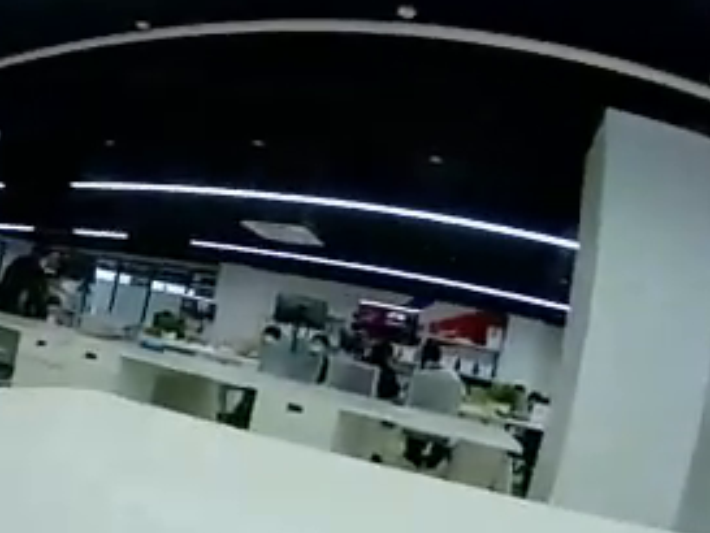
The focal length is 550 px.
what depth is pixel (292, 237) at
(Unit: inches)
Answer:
around 178.8 inches
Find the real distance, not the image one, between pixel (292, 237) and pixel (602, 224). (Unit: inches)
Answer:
around 103.1 inches
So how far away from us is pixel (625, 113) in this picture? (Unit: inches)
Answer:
around 105.8 inches
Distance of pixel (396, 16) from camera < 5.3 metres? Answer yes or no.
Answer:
yes
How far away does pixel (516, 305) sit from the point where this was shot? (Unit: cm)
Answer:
around 447.3 centimetres
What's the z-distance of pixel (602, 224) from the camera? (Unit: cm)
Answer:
around 260.6 centimetres
